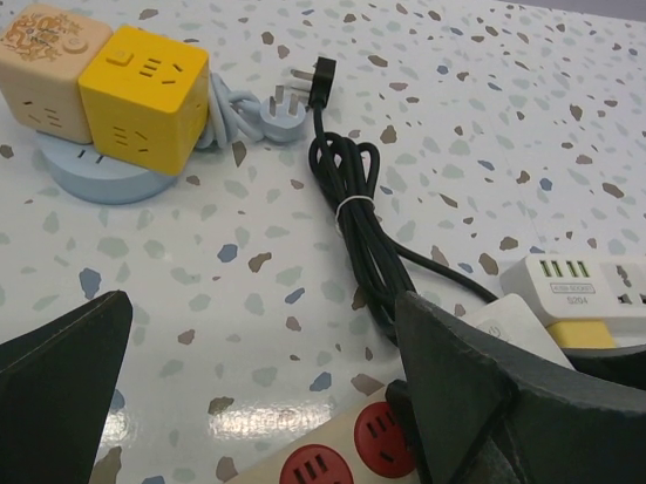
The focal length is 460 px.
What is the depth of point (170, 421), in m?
0.249
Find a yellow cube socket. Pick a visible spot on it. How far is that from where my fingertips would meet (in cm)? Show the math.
Where the fingertips would meet: at (261, 302), depth ≈ 14.8 cm
Yellow cube socket: at (144, 87), depth ≈ 25.7 cm
Forward = object depth - fingertip depth = 25.7 - 14.8 = 10.9 cm
Right of the fingertips ≈ -7.2 cm
Down from the fingertips ≈ -10.3 cm
Distance = sqrt(forward^2 + right^2 + down^2) = sqrt(10.9^2 + (-7.2)^2 + (-10.3)^2) = 16.6 cm
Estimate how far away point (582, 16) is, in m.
0.591
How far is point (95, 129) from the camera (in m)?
0.279
